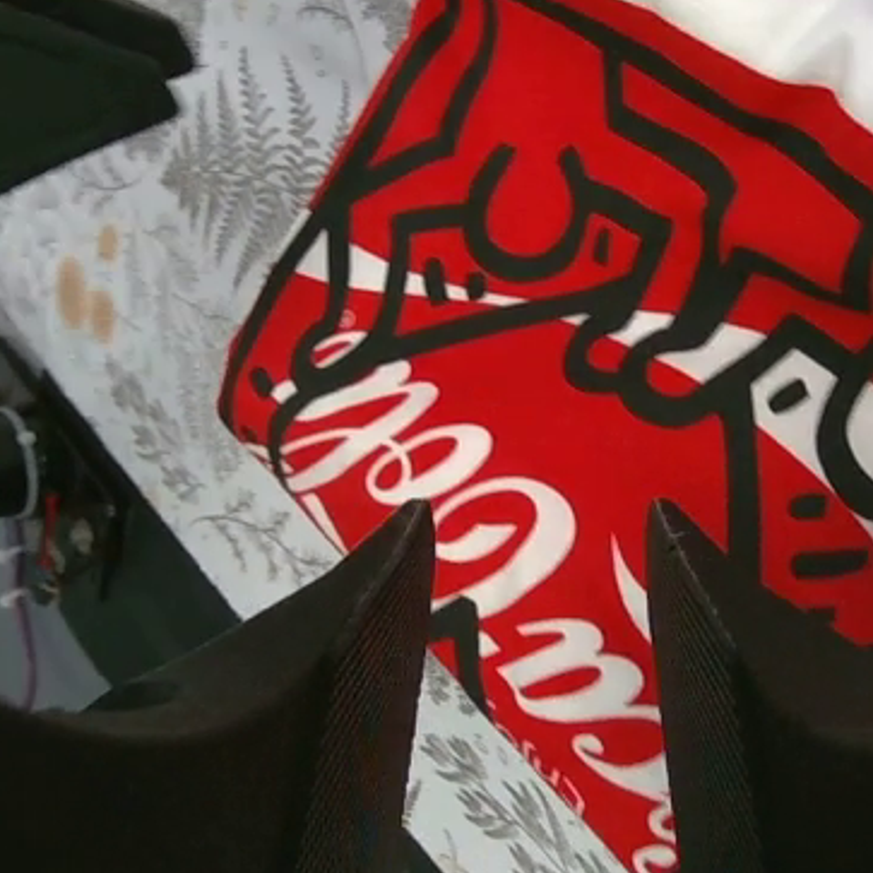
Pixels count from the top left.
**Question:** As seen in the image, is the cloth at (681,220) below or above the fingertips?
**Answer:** above

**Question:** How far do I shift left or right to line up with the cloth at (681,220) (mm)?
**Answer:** right by 33 mm

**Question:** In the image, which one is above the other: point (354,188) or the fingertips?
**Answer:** point (354,188)

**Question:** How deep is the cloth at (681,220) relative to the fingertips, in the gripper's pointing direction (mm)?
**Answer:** 95 mm

